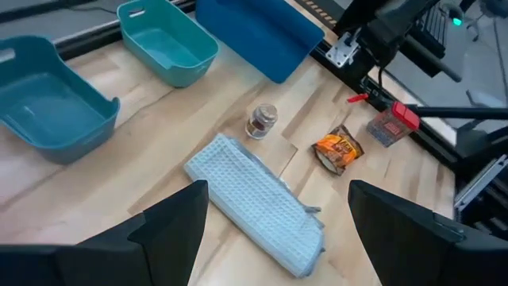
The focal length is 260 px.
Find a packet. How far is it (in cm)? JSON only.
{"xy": [337, 149], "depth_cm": 49.8}
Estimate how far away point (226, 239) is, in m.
0.343
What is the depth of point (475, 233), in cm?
6.2
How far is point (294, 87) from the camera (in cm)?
56.5
